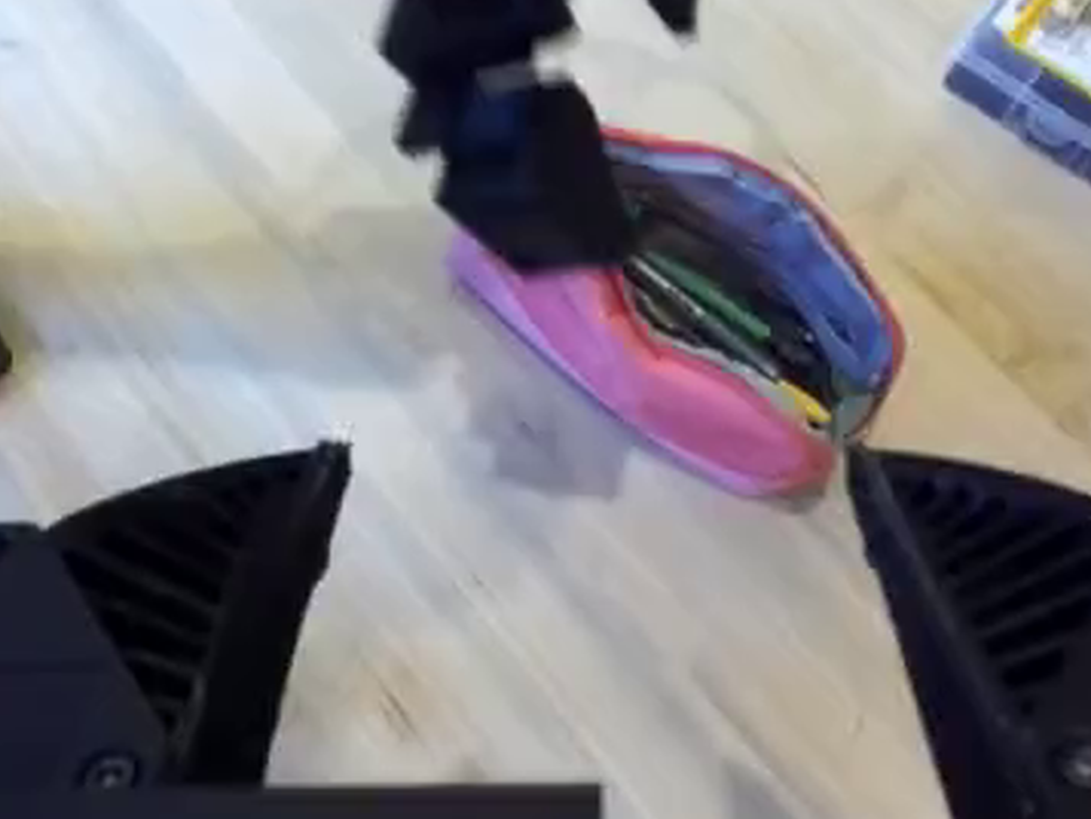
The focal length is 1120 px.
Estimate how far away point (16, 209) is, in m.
0.567
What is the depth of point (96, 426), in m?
0.529
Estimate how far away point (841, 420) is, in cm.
51.4
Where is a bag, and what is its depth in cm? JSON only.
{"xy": [701, 386], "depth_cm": 48.5}
